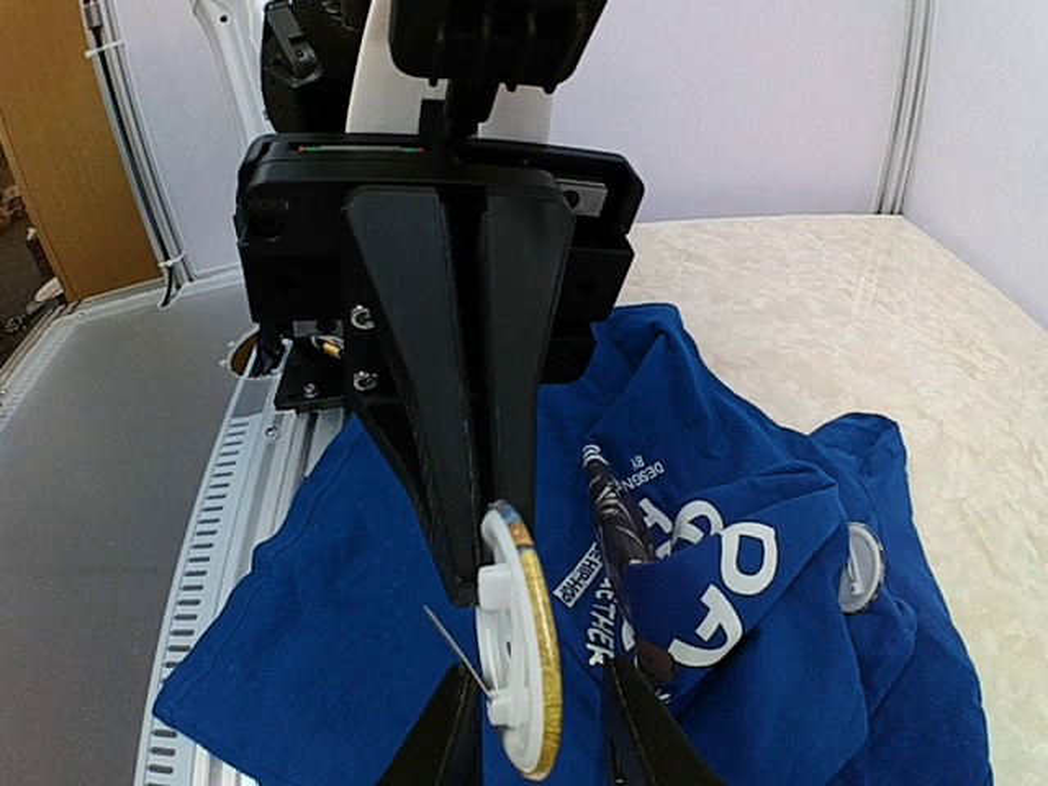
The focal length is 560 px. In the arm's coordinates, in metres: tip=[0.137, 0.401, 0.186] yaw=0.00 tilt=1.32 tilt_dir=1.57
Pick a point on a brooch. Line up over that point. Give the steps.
Brooch: at (521, 647)
Spot straight below the gripper: (534, 681)
Offset right in the picture: about -0.002 m
Offset up in the picture: about -0.006 m (measured parallel to the ground, though from here the point appears above the landing spot)
Picture right, in the arm's axes = (cos(yaw), sin(yaw)) = (cos(0.00), sin(0.00)) = (1.000, 0.000)
Picture up, in the arm's axes = (-sin(yaw), cos(yaw)) = (0.000, 1.000)
Move = offset right * picture right + offset up * picture up = -0.002 * (1.000, 0.000) + (-0.006) * (0.000, 1.000) = (-0.002, -0.006) m
Goal = tip + move = (0.137, 0.401) + (-0.002, -0.006) = (0.135, 0.395) m
Distance to move = sqrt((-0.002)^2 + (-0.006)^2) = 0.006 m
Lined up to begin with (within 0.02 m)? 0.006 < 0.02, so yes
